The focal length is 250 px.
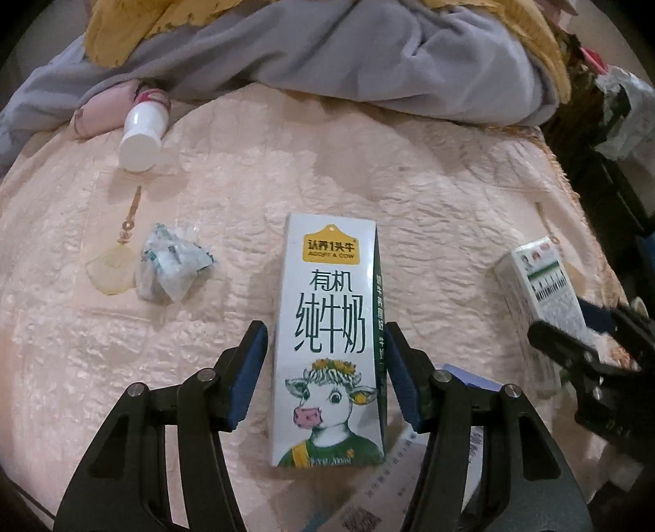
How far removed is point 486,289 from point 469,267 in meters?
0.021

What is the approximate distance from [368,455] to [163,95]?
34.1 cm

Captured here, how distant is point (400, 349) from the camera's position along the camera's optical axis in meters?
0.093

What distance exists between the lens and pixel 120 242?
15.3cm

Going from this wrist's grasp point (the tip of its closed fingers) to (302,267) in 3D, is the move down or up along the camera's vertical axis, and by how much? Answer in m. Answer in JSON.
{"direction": "up", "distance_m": 0.035}

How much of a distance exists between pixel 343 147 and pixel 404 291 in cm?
13.2

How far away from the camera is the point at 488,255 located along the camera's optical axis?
0.162m

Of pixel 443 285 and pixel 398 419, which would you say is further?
pixel 443 285

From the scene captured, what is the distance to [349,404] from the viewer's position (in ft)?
0.291

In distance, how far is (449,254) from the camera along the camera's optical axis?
0.535 ft

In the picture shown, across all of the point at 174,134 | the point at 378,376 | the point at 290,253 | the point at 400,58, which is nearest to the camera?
the point at 378,376

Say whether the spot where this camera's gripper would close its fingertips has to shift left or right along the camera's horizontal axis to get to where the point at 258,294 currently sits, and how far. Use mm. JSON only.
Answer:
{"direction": "left", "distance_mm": 39}

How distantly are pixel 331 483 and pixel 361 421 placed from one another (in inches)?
2.20

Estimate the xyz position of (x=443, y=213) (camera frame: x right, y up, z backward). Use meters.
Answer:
(0.092, 0.042, -0.176)

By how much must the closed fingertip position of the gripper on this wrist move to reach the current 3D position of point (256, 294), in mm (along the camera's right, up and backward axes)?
(-40, 19, -15)

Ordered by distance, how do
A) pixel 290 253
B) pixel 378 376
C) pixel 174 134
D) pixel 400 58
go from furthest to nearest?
pixel 174 134 → pixel 400 58 → pixel 290 253 → pixel 378 376

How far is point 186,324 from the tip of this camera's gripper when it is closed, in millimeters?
83

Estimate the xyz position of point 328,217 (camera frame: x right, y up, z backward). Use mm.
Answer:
(2, 25, -125)

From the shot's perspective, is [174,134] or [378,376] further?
[174,134]

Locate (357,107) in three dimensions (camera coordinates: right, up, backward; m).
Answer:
(0.033, 0.160, -0.215)

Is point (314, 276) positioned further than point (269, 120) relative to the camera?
No

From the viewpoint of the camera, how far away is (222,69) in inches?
7.28

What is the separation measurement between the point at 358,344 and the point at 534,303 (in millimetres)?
119

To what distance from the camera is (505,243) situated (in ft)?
0.546

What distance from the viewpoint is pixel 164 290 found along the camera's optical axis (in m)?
0.136

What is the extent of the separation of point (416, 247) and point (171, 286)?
0.156m

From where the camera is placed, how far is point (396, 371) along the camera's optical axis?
0.297ft
